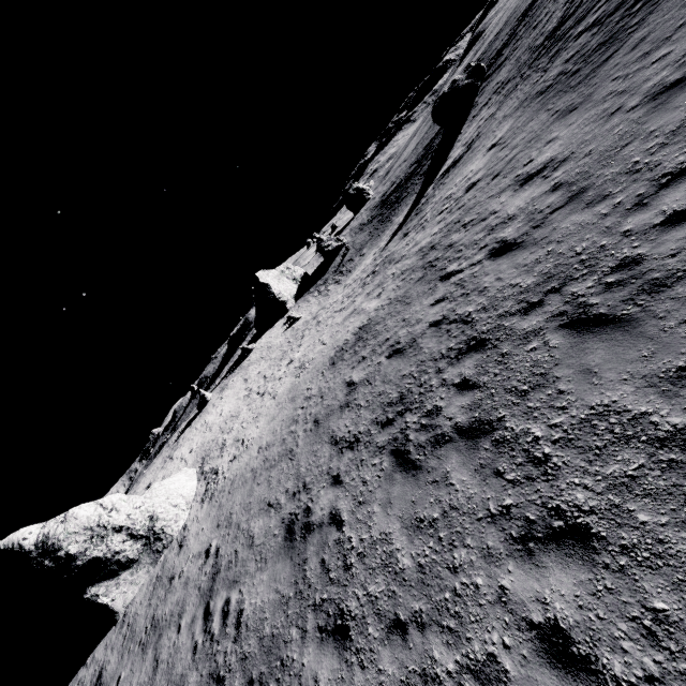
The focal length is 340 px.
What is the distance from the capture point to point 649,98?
290 inches

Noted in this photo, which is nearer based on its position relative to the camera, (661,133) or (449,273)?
(661,133)

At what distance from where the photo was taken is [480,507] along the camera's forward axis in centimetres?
496

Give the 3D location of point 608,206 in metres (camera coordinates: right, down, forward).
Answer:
(5.02, -2.59, 6.50)

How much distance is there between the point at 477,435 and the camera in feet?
19.1

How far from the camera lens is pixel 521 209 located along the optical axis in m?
9.46

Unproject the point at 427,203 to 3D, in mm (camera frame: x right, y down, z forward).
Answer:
(6087, -10119, 24812)

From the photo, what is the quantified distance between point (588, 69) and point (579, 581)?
14.8 m

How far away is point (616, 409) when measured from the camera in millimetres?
4207

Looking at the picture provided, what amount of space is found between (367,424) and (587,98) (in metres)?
11.4

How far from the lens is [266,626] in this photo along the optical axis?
740cm

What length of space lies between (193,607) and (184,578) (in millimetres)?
2261

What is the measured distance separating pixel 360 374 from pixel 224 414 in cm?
2189

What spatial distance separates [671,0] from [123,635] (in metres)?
27.0

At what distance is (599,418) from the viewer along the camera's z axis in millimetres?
4316

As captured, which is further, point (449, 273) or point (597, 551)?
point (449, 273)

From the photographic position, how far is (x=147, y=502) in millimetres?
17141

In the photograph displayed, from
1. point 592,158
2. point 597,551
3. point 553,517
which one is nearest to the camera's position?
point 597,551

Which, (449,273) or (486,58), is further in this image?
(486,58)

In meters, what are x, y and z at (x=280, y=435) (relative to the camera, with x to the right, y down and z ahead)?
(-2.73, 4.04, 14.95)

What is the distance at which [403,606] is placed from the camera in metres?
5.04

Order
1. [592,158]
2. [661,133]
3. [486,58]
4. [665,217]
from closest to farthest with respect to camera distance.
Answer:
[665,217], [661,133], [592,158], [486,58]

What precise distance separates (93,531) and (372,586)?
608 inches
